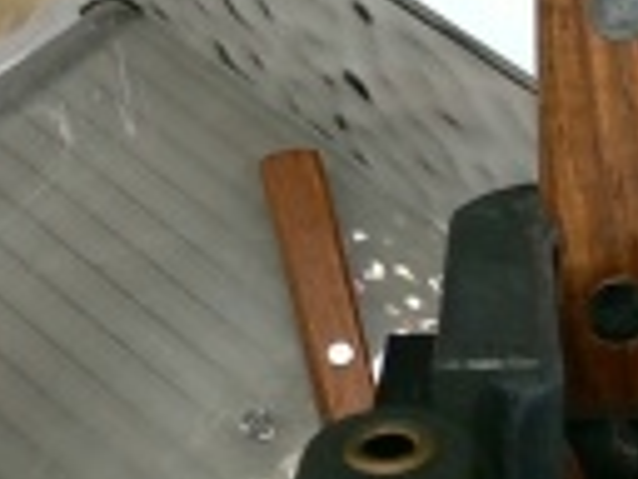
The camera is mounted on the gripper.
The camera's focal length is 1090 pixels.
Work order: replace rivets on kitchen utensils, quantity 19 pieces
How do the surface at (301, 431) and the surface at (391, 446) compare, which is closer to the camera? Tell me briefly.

The surface at (391, 446).

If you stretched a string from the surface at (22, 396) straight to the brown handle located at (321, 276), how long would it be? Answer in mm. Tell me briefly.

About 75 mm, straight-line.

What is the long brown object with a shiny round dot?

A wooden handle with a rivet

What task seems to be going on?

Reaching for a wooden-handled utensil

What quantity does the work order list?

The work order lists 19 pieces.

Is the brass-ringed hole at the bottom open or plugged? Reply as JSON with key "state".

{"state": "open"}

